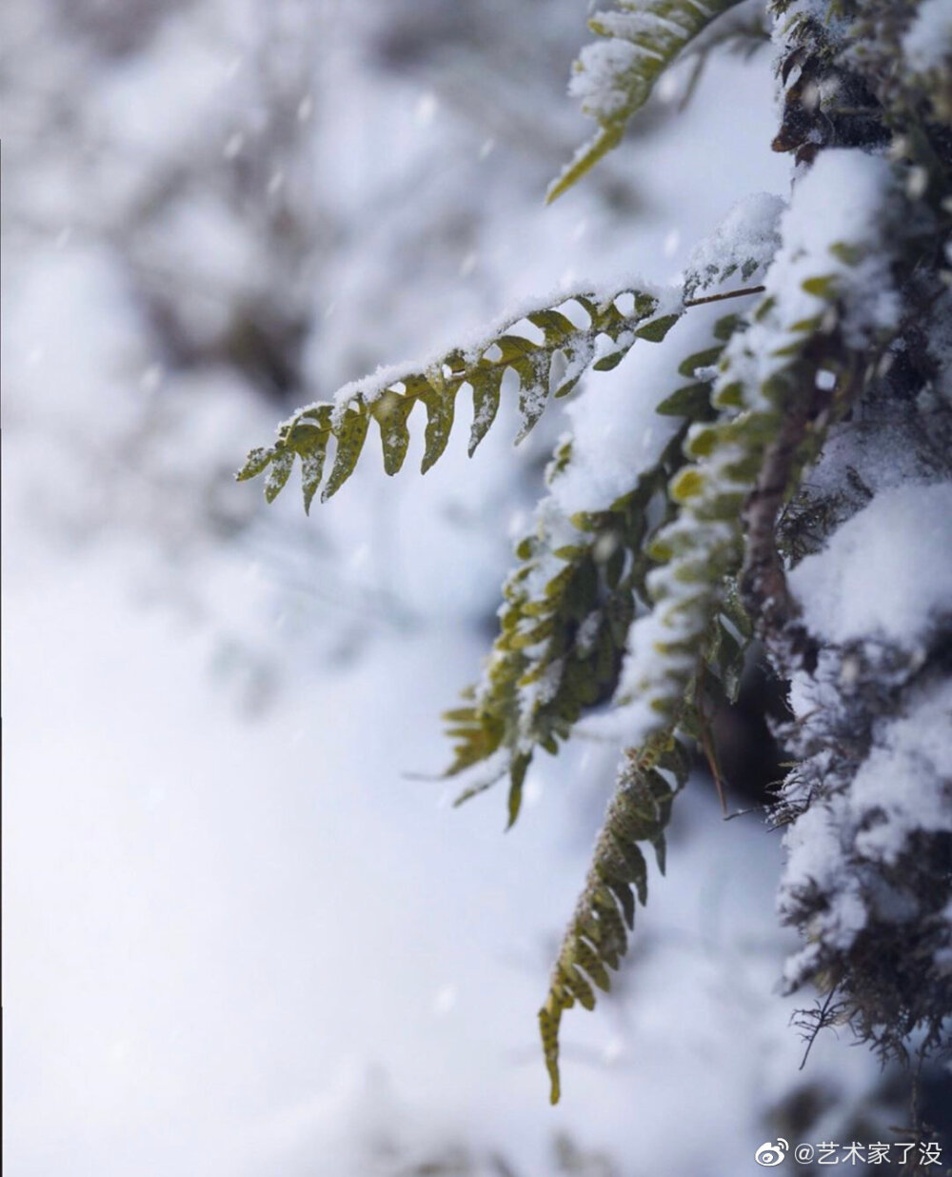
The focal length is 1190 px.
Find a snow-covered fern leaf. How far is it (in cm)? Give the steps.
Pixel: (731, 492)
Opposite edges: (554, 1092), (872, 160)
Size in the image = √((872 - 554)² + (1092 - 160)²) = 985 px
True size ≈ 25.0 cm
Distance from the camera = focal length × true size / size in the image = 1190 × 25.0 / 985 = 30.2 cm
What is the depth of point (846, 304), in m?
0.300
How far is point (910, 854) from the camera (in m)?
0.325
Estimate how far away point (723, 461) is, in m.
0.298
